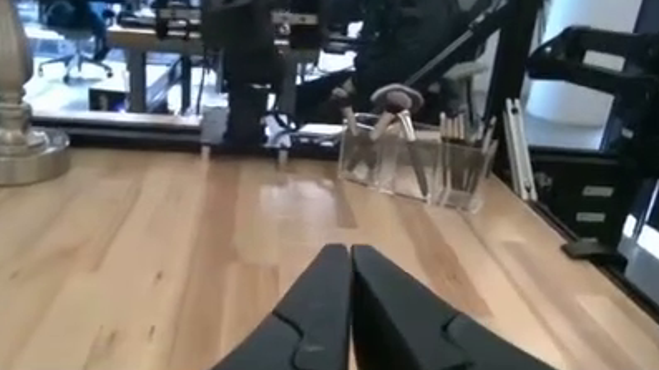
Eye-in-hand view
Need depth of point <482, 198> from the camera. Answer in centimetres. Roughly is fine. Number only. 71
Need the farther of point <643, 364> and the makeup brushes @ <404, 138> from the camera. makeup brushes @ <404, 138>
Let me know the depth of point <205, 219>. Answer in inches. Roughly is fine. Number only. 22
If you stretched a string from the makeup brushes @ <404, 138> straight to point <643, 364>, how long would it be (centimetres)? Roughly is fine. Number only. 35
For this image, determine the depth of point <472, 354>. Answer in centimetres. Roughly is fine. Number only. 6
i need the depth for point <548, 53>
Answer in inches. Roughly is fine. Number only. 30
